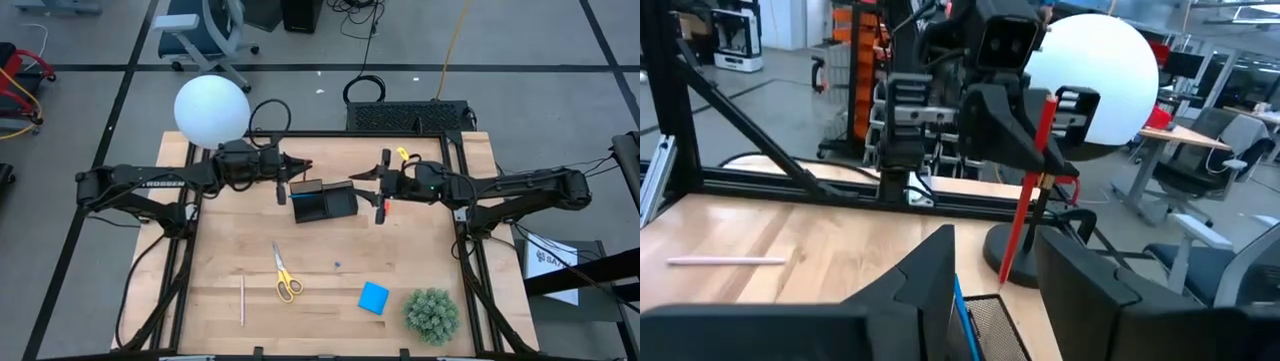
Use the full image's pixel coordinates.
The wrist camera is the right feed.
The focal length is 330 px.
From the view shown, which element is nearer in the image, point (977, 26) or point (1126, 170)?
point (977, 26)

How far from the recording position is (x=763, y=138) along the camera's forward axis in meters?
0.550

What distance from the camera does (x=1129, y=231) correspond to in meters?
2.597

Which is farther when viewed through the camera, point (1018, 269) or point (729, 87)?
point (729, 87)

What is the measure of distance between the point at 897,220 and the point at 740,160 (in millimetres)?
389

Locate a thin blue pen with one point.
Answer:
(959, 299)

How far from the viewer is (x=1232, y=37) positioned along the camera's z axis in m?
4.435

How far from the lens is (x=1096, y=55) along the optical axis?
41.1 centimetres

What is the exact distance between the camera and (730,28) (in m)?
4.302

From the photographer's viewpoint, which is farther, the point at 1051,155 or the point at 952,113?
the point at 952,113

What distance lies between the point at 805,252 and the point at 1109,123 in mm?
475

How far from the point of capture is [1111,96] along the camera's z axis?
1.337ft

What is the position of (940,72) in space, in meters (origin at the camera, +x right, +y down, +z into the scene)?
(-0.020, -0.108, 0.317)

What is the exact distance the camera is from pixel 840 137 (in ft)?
8.961

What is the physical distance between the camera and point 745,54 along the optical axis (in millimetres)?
4409

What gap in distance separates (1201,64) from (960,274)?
4.881m

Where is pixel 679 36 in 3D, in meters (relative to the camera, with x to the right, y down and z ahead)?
(-0.417, -0.214, 0.473)

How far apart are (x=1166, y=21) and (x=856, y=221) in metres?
5.878
